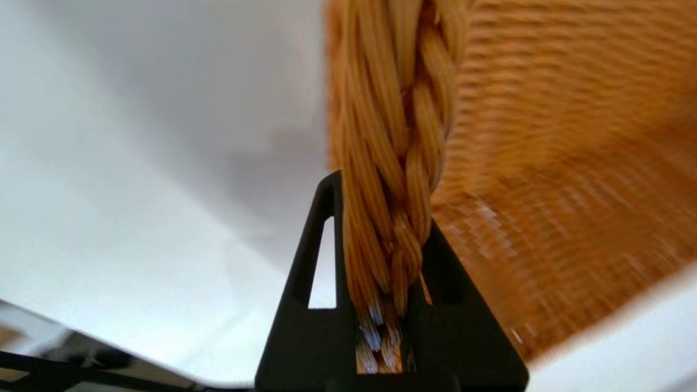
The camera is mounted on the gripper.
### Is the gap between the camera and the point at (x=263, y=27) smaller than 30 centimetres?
Yes

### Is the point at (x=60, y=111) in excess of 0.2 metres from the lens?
No

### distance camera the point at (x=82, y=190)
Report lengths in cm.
17.6 centimetres

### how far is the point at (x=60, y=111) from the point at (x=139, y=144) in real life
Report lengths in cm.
3.2 centimetres

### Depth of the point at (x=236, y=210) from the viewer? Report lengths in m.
0.213 metres

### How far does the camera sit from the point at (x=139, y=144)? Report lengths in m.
0.174 metres

